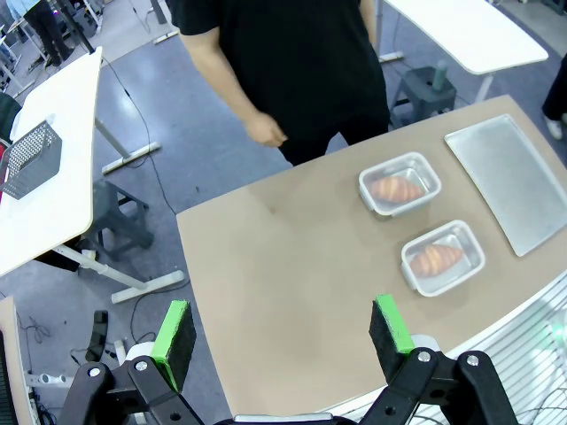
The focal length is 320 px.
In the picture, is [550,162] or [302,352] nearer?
[302,352]

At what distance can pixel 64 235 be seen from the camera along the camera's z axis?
90.4 centimetres

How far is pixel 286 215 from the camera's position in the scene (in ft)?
2.680

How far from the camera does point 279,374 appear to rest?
66.1cm

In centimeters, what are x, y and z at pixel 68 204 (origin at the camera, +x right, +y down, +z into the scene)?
(-75.7, -4.7, 95.8)

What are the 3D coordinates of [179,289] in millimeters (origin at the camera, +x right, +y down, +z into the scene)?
(-583, 403, 1708)

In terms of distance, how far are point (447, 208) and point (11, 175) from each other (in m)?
1.639

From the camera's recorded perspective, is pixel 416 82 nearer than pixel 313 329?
No

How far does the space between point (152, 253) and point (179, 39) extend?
225.4 centimetres

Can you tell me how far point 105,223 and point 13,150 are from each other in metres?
0.643

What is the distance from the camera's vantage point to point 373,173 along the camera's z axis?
79.2cm

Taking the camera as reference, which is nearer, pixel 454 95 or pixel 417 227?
pixel 417 227

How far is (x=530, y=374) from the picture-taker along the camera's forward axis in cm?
56.1

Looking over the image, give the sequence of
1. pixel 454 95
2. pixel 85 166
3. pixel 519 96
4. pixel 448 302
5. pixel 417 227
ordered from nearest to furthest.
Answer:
pixel 448 302 → pixel 417 227 → pixel 85 166 → pixel 454 95 → pixel 519 96

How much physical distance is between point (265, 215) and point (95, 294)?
156.8 centimetres

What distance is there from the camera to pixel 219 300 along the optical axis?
751mm

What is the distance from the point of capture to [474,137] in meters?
0.842

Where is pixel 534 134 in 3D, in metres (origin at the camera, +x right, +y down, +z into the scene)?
(0.847, -0.281, 0.819)

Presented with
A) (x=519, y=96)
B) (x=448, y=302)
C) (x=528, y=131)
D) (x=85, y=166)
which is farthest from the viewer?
(x=519, y=96)

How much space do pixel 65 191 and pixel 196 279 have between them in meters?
0.665

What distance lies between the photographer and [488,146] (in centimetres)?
82.2

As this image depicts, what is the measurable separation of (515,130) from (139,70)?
3.034m

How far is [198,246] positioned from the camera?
81.9 centimetres
